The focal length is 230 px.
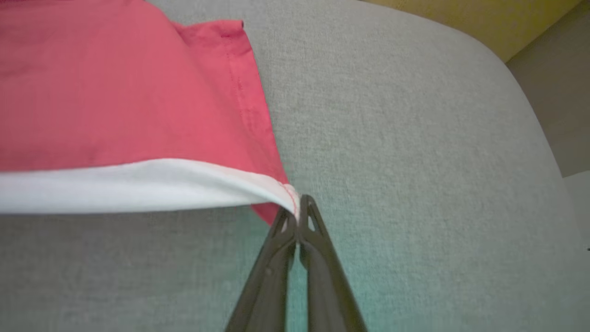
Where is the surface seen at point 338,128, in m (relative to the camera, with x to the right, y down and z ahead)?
(0.032, -0.041, 0.166)

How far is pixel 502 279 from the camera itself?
15.8 cm

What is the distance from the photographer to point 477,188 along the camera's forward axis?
0.587 feet

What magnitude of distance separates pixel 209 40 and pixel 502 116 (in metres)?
0.285

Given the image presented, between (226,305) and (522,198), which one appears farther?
(522,198)

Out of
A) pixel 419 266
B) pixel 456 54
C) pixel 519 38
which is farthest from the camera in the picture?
pixel 519 38

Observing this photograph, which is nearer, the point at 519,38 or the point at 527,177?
the point at 527,177

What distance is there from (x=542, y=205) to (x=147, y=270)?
0.310 m

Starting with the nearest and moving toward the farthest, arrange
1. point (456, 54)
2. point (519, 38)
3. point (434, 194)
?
point (434, 194) → point (456, 54) → point (519, 38)

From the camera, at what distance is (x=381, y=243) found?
0.471 ft

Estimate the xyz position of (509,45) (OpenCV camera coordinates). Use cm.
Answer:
(38.1, -24.7, 38.2)

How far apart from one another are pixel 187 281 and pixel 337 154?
0.118m

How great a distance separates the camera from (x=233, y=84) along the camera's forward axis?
152 millimetres

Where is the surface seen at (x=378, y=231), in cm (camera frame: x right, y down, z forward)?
(5.3, 3.0, 14.6)

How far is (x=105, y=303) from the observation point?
4.09 inches

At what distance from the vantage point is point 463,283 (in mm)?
149

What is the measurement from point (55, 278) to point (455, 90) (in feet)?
1.077

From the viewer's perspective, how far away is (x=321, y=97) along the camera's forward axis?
17.3 centimetres

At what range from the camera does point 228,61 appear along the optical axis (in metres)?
0.155

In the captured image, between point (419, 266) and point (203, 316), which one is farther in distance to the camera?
point (419, 266)

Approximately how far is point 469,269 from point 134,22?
0.275 metres

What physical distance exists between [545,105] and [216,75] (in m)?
0.570

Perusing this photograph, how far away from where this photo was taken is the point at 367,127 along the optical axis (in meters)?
0.173
